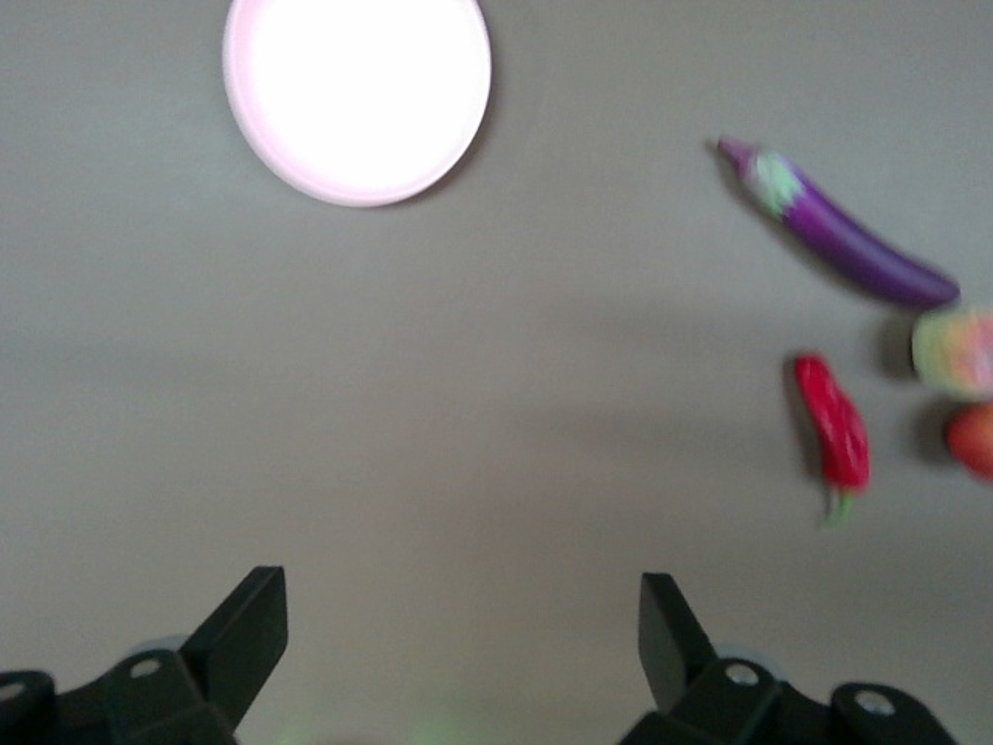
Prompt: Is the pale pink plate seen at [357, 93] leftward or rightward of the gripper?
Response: left

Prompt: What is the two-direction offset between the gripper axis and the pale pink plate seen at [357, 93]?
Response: left by 0.103 m / up by 0.259 m

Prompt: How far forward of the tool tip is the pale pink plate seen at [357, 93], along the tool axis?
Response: 0.330 m

